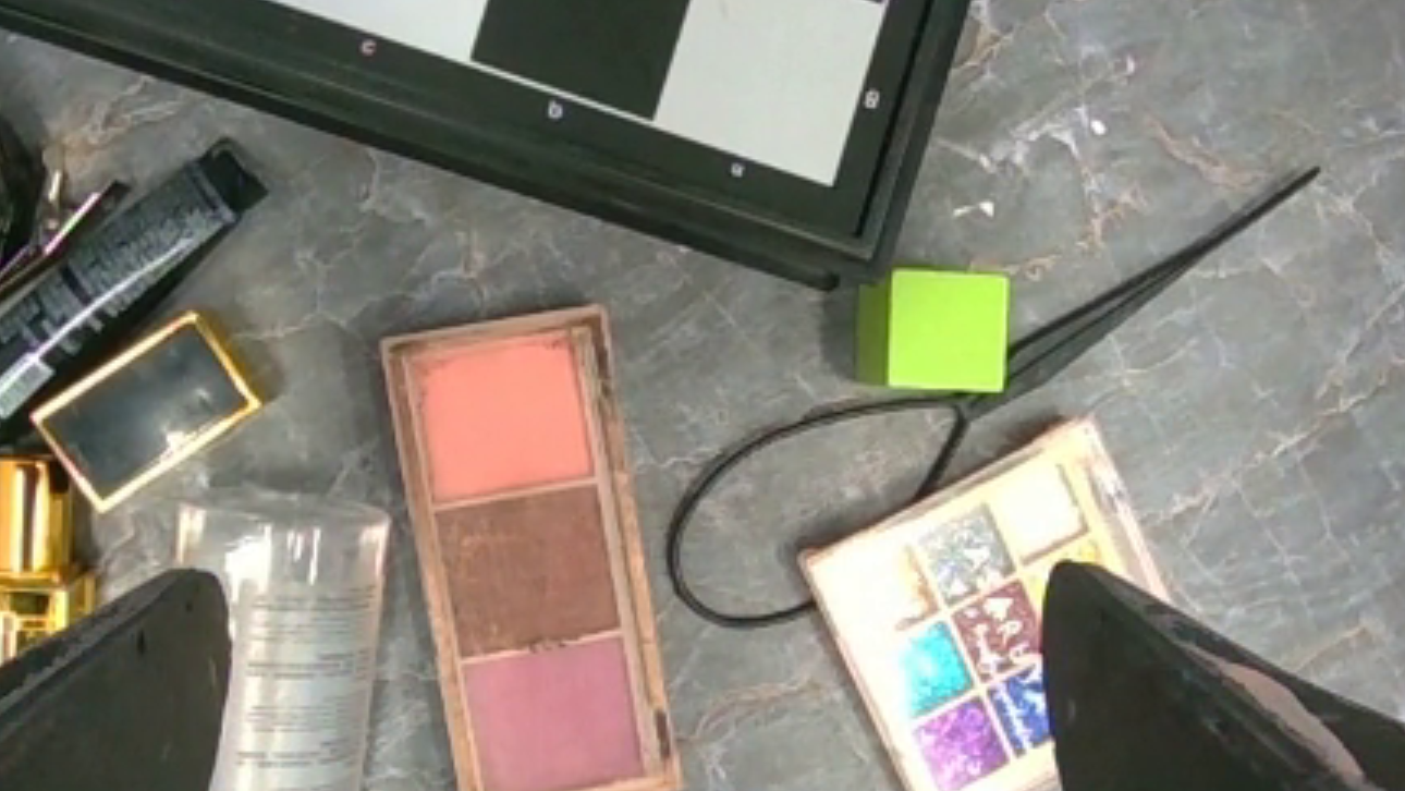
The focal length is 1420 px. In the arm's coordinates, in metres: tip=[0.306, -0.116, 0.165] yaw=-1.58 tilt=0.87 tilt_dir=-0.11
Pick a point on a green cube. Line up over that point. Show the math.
Green cube: at (929, 328)
Going straight down, the gripper lands at: (552, 498)
Gap right in the image ≈ 0.076 m
Gap up in the image ≈ 0.035 m
Image right, in the arm's axes = (cos(yaw), sin(yaw)) = (cos(-1.58), sin(-1.58)) = (-0.009, -1.000)
Image up, in the arm's axes = (-sin(yaw), cos(yaw)) = (1.000, -0.009)
Move = gap right * image right + gap up * image up = 0.076 * (-0.009, -1.000) + 0.035 * (1.000, -0.009) = (0.034, -0.076) m
New position = tip + move = (0.306, -0.116) + (0.034, -0.076) = (0.340, -0.192) m
Length of the move = sqrt(0.034^2 + (-0.076)^2) = 0.083 m
Lined up before moving (within 0.02 m)? 0.083 >= 0.02, so no
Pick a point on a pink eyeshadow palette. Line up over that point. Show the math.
Pink eyeshadow palette: at (530, 563)
Going straight down, the gripper lands at: (552, 498)
Gap right in the image ≈ -0.005 m
Gap up in the image ≈ -0.013 m
Image right, in the arm's axes = (cos(yaw), sin(yaw)) = (cos(-1.58), sin(-1.58)) = (-0.009, -1.000)
Image up, in the arm's axes = (-sin(yaw), cos(yaw)) = (1.000, -0.009)
Move = gap right * image right + gap up * image up = -0.005 * (-0.009, -1.000) + (-0.013) * (1.000, -0.009) = (-0.013, 0.005) m
New position = tip + move = (0.306, -0.116) + (-0.013, 0.005) = (0.293, -0.111) m
Length of the move = sqrt((-0.013)^2 + 0.005^2) = 0.014 m
Lined up before moving (within 0.02 m)? 0.014 < 0.02, so yes
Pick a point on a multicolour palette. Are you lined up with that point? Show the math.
Multicolour palette: at (972, 622)
Going straight down, the gripper lands at: (552, 498)
Gap right in the image ≈ 0.091 m
Gap up in the image ≈ -0.029 m
Image right, in the arm's axes = (cos(yaw), sin(yaw)) = (cos(-1.58), sin(-1.58)) = (-0.009, -1.000)
Image up, in the arm's axes = (-sin(yaw), cos(yaw)) = (1.000, -0.009)
Move = gap right * image right + gap up * image up = 0.091 * (-0.009, -1.000) + (-0.029) * (1.000, -0.009) = (-0.030, -0.091) m
New position = tip + move = (0.306, -0.116) + (-0.030, -0.091) = (0.276, -0.207) m
Length of the move = sqrt((-0.030)^2 + (-0.091)^2) = 0.096 m
Lined up (within 0.02 m)? 0.096 >= 0.02, so no
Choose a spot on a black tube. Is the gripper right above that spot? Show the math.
Black tube: at (70, 302)
Going straight down, the gripper lands at: (552, 498)
Gap right in the image ≈ -0.092 m
Gap up in the image ≈ 0.040 m
Image right, in the arm's axes = (cos(yaw), sin(yaw)) = (cos(-1.58), sin(-1.58)) = (-0.009, -1.000)
Image up, in the arm's axes = (-sin(yaw), cos(yaw)) = (1.000, -0.009)
Move = gap right * image right + gap up * image up = -0.092 * (-0.009, -1.000) + 0.040 * (1.000, -0.009) = (0.041, 0.092) m
New position = tip + move = (0.306, -0.116) + (0.041, 0.092) = (0.347, -0.024) m
Length of the move = sqrt(0.041^2 + 0.092^2) = 0.101 m
Lined up (within 0.02 m)? 0.101 >= 0.02, so no
